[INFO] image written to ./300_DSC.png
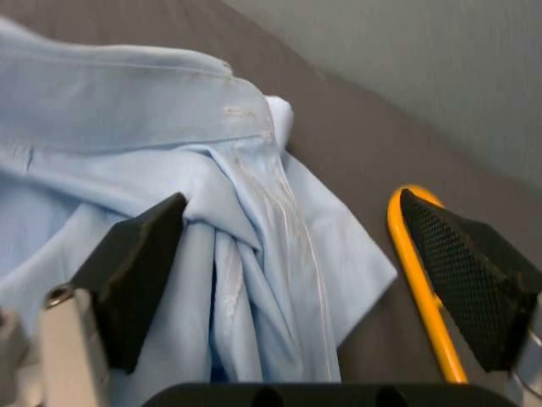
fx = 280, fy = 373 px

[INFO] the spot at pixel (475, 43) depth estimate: 26.0 centimeters
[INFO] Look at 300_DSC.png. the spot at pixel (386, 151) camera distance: 29.4 centimeters
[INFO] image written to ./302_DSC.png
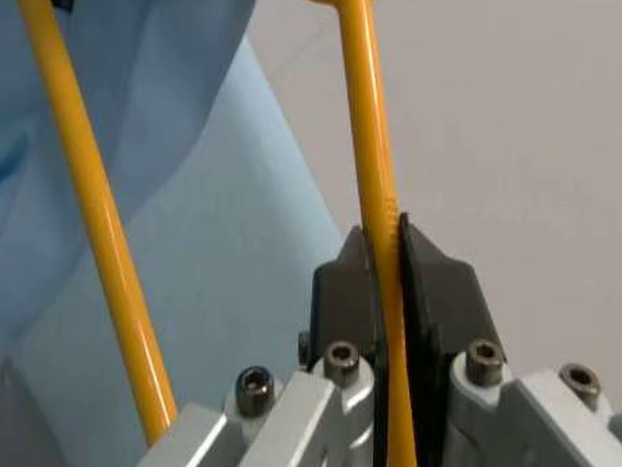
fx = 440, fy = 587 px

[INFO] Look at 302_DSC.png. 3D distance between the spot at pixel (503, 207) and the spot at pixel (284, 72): 33.5 centimeters
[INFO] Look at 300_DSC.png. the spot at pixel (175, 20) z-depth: 33.2 centimeters
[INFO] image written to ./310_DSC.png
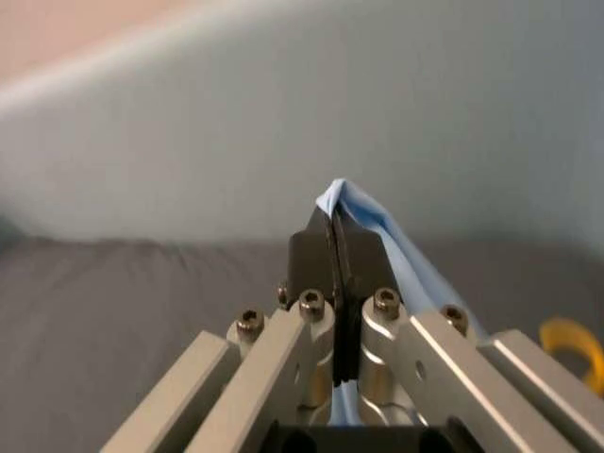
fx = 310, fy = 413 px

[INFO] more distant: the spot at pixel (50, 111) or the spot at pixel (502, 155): the spot at pixel (50, 111)
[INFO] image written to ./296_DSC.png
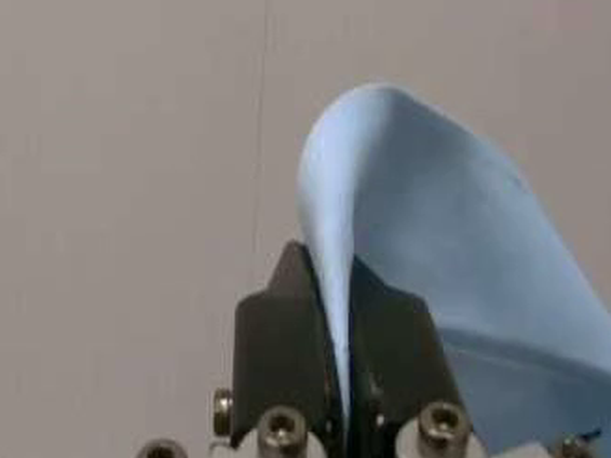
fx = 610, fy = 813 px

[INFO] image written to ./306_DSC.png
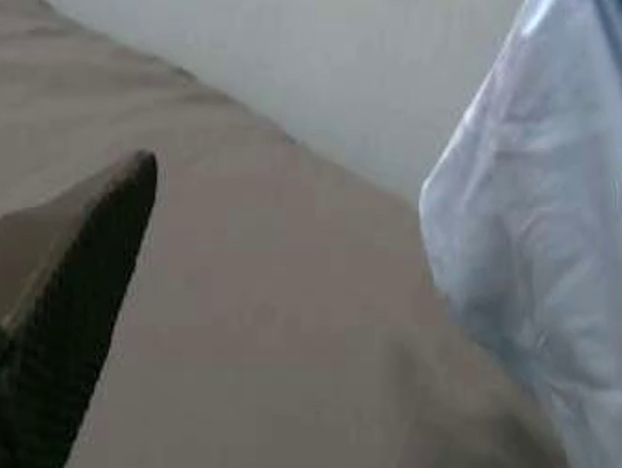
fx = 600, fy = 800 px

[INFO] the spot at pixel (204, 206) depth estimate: 54.0 centimeters
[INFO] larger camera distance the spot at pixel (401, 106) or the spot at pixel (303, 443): the spot at pixel (401, 106)
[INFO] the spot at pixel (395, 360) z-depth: 47.3 centimeters
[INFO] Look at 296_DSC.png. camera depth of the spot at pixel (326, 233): 12.3 centimeters
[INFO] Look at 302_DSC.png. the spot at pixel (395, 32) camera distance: 60.4 centimeters
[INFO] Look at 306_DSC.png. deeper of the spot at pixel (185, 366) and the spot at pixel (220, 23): the spot at pixel (220, 23)
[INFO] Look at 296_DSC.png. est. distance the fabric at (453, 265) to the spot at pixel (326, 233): 4.3 centimeters
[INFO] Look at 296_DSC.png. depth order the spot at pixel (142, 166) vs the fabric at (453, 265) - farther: the spot at pixel (142, 166)
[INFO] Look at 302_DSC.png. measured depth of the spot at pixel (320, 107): 62.4 centimeters
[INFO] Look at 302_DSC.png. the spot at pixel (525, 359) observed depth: 55.3 centimeters
